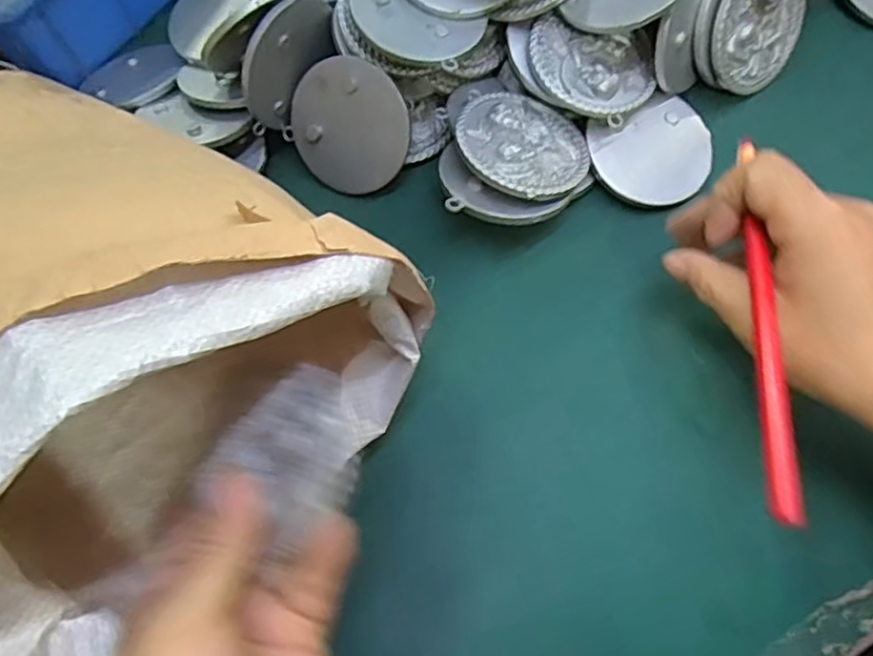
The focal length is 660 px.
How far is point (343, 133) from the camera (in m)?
0.38
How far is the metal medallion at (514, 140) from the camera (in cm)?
35.9
